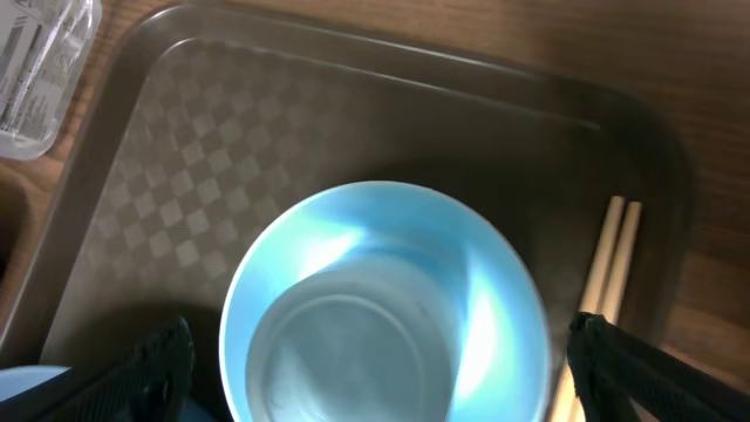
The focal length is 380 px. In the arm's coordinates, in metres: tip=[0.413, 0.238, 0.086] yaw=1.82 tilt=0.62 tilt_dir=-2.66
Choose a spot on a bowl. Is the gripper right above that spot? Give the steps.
Bowl: at (383, 326)
Going straight down, the gripper lands at: (373, 346)
Error right in the picture ≈ 0.002 m
Error up in the picture ≈ 0.005 m
Picture right, in the arm's axes = (cos(yaw), sin(yaw)) = (cos(1.82), sin(1.82)) = (-0.247, 0.969)
Picture up, in the arm's axes = (-sin(yaw), cos(yaw)) = (-0.969, -0.247)
Move = error right × picture right + error up × picture up = 0.002 × (-0.247, 0.969) + 0.005 × (-0.969, -0.247) = (-0.005, 0.001) m
Target = tip + move = (0.413, 0.238) + (-0.005, 0.001) = (0.408, 0.239) m
Distance to move = √((-0.005)² + 0.001²) = 0.005 m
Lined up (within 0.02 m)? 0.005 < 0.02, so yes
